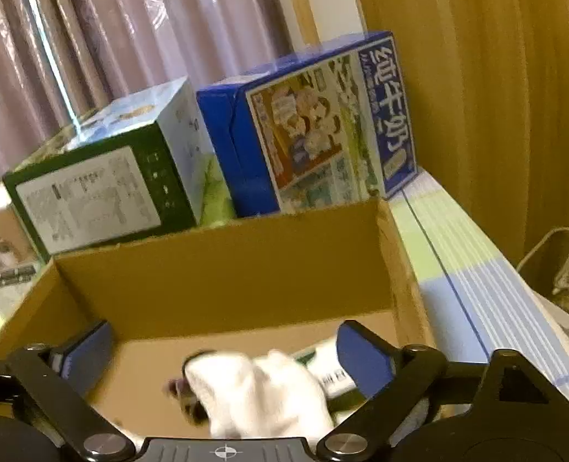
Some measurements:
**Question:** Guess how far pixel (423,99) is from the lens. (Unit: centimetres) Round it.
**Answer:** Measured from the camera, pixel (423,99) is 62 cm away.

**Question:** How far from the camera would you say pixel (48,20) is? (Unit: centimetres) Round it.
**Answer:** From where the picture was taken, pixel (48,20) is about 111 cm away.

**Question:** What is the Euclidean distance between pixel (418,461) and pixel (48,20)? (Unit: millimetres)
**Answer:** The direct distance between pixel (418,461) and pixel (48,20) works out to 1530 mm.

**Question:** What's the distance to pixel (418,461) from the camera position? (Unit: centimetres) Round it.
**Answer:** Pixel (418,461) has a depth from the camera of 5 cm.

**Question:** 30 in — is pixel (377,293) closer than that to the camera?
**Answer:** Yes

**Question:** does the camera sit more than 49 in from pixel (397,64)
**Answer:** No

